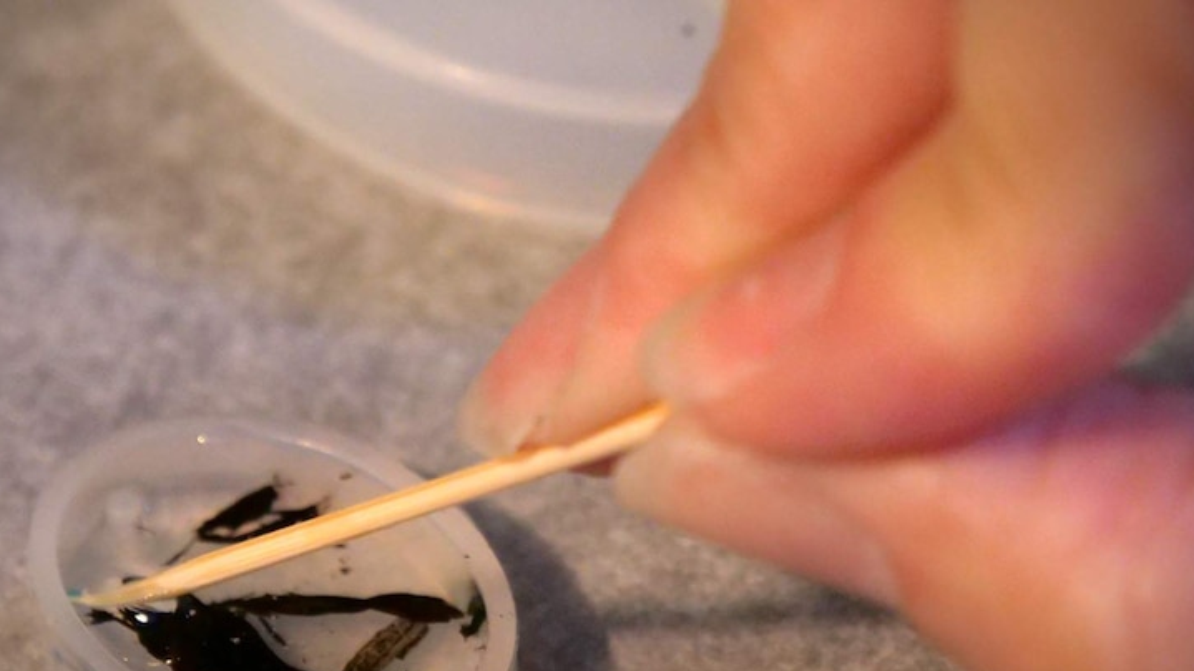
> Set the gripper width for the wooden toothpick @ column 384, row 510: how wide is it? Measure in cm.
0.2 centimetres
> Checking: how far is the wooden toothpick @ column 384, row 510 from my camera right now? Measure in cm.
13.2 centimetres
